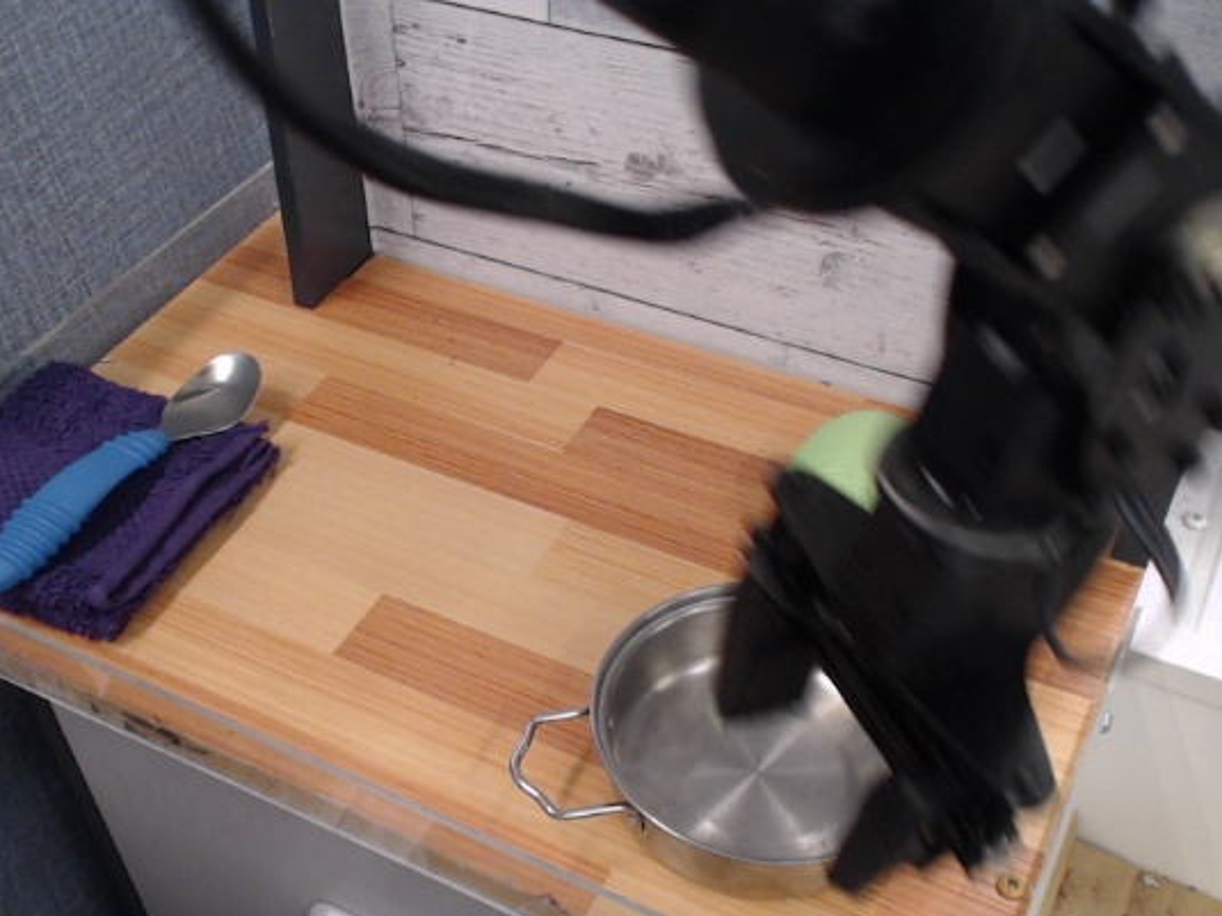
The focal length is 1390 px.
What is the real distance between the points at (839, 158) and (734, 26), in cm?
2.8
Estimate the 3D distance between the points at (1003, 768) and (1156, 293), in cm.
10.8
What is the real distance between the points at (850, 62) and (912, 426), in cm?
12.9
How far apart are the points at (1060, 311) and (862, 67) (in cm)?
12.0
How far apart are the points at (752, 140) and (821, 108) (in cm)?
1.3
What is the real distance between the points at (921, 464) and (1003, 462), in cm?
2.2
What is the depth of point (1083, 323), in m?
0.259
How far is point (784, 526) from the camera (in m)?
0.344
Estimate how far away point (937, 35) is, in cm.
15.2
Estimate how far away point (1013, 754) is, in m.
0.288
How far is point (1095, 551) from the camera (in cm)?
29.4
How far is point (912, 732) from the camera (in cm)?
31.1
